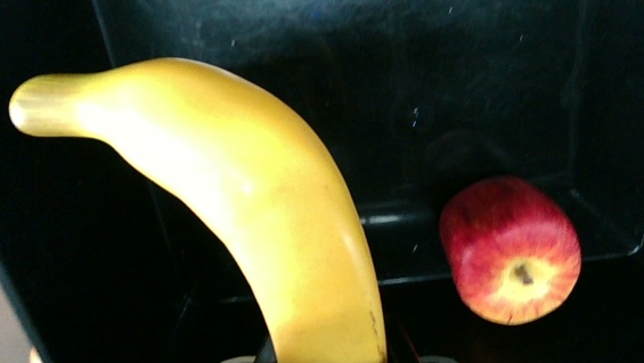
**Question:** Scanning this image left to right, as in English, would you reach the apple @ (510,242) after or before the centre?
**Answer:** after

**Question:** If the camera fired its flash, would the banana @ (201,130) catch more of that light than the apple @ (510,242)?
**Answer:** yes

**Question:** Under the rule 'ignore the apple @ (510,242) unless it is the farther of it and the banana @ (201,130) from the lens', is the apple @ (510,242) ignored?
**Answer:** no

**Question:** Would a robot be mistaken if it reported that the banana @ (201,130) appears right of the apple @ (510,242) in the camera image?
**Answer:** yes

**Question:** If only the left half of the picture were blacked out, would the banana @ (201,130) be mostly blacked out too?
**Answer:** yes

